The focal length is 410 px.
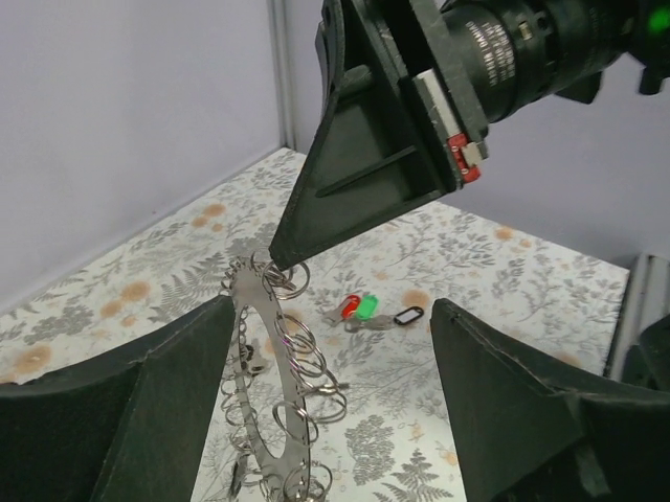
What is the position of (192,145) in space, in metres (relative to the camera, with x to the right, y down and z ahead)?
(-0.271, -0.207, 0.755)

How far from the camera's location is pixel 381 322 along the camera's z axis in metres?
0.551

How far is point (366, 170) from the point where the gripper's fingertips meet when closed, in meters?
0.064

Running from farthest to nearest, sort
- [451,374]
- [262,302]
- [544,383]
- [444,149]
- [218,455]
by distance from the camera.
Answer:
[218,455] → [262,302] → [444,149] → [451,374] → [544,383]

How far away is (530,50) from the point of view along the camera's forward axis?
0.583 ft

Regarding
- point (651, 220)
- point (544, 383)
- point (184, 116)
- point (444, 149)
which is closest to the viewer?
point (544, 383)

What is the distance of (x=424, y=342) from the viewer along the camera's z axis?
527 millimetres

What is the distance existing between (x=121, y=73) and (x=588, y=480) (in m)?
0.715

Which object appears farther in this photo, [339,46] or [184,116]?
[184,116]

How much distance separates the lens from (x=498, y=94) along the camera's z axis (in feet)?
0.598

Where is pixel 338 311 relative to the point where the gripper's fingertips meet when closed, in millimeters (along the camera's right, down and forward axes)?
(5, 57, 415)

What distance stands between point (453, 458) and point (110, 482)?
0.418 metres

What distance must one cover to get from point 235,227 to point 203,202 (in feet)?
0.356

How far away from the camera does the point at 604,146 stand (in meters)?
0.605

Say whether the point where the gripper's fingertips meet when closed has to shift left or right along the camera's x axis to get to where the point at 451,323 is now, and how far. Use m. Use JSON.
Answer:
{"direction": "right", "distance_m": 0.039}

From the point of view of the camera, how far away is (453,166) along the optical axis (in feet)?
0.539

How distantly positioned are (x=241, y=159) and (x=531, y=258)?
60.1 centimetres

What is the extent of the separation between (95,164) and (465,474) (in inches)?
26.88

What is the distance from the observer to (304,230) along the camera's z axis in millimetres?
181

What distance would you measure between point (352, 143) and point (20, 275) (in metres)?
0.631

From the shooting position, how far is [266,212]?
74.0 cm

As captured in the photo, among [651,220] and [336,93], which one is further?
[651,220]

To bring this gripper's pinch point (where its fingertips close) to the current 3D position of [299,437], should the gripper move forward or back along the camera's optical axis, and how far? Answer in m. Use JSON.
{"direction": "forward", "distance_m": 0.038}

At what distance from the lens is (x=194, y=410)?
0.365 ft

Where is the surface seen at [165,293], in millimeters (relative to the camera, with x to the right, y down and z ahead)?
(-251, 54, 594)

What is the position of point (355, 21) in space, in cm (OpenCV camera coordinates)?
(0.8, -10.0, 17.2)
